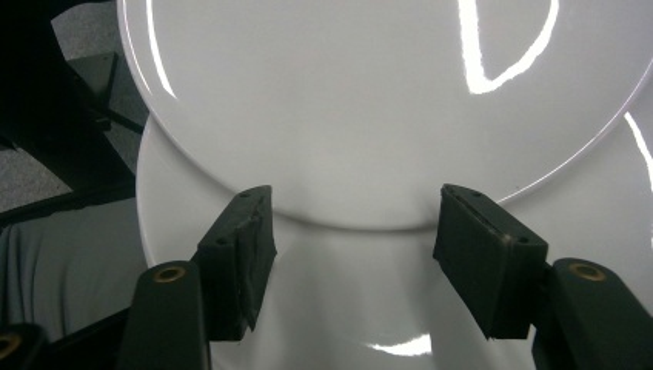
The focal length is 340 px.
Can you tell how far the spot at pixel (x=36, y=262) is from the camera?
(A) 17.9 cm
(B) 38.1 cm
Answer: A
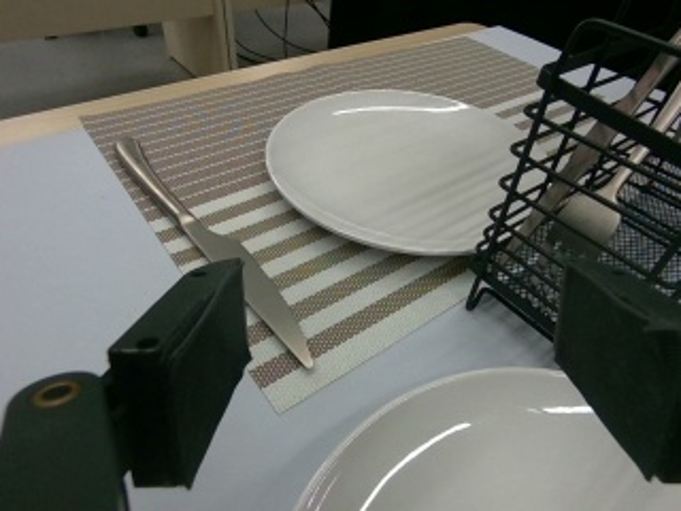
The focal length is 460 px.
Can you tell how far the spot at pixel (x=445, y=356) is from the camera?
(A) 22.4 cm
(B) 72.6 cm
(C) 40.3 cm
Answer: A
